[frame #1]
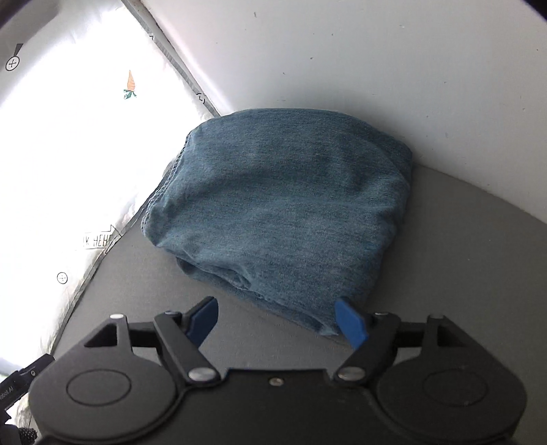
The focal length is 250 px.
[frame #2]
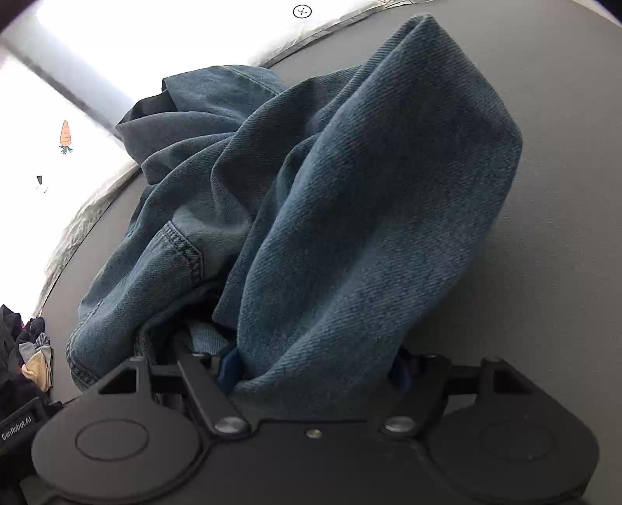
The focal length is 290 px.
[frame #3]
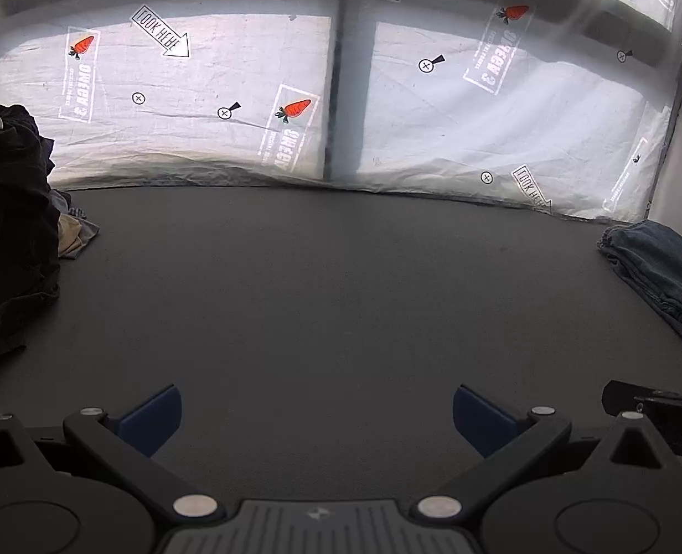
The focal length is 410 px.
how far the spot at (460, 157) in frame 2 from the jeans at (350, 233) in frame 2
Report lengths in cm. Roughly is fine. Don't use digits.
Five centimetres.
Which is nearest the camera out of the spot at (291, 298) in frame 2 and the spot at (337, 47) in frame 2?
The spot at (291, 298) in frame 2.
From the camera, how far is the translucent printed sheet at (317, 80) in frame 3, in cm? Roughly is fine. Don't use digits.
Seventy-seven centimetres.
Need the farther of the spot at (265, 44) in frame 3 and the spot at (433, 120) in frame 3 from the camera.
The spot at (433, 120) in frame 3.
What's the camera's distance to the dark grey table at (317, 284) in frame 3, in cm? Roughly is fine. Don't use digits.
Sixty-four centimetres.
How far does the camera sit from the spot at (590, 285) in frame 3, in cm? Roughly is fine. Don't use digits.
Seventy-three centimetres.
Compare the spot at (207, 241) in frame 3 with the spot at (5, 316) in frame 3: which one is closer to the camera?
The spot at (5, 316) in frame 3.
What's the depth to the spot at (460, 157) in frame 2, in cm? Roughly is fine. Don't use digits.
Eight centimetres.
